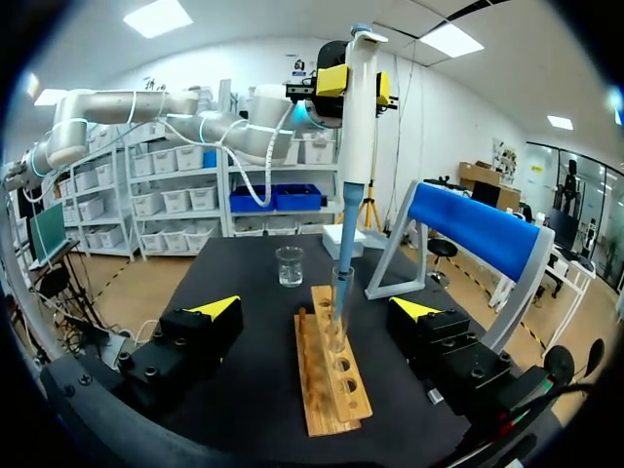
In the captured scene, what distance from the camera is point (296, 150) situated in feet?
5.544

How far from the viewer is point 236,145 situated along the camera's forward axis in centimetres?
39.1

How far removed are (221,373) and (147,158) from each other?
7.314 ft

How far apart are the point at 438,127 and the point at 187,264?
372.3cm

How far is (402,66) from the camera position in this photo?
199.0 centimetres

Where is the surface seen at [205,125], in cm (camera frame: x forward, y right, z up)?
(41.9, -28.1, 26.1)

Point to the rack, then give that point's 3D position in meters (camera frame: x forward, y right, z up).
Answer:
[322, 391], at (0.223, 0.009, -0.230)

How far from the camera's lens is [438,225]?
293 millimetres

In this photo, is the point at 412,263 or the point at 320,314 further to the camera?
the point at 412,263

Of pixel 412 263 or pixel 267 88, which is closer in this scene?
pixel 267 88

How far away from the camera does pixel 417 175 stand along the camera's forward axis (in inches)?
102.19

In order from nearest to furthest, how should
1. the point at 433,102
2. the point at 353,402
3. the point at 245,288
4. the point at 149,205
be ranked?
1. the point at 353,402
2. the point at 245,288
3. the point at 149,205
4. the point at 433,102

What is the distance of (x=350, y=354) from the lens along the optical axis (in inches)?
8.55

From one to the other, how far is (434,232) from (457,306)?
2140 millimetres

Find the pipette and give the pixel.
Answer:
(356, 128)

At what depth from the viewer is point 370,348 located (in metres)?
0.312

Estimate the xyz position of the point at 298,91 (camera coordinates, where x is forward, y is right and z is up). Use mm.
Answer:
(198, -20, 157)

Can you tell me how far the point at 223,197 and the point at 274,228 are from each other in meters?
0.650

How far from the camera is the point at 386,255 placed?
16.22 inches
